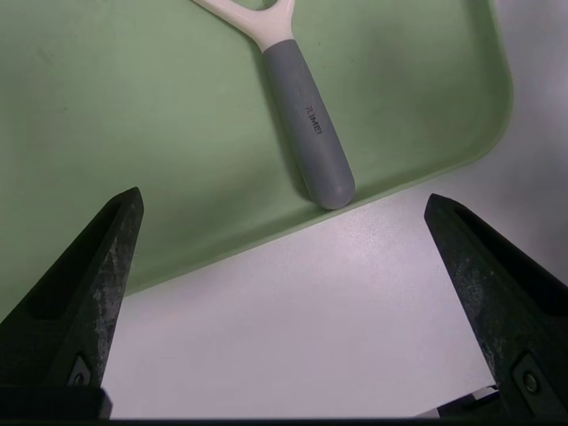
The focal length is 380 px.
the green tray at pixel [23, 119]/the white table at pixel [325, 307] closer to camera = The green tray.
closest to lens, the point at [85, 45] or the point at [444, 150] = The point at [85, 45].
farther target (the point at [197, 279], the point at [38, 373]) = The point at [197, 279].
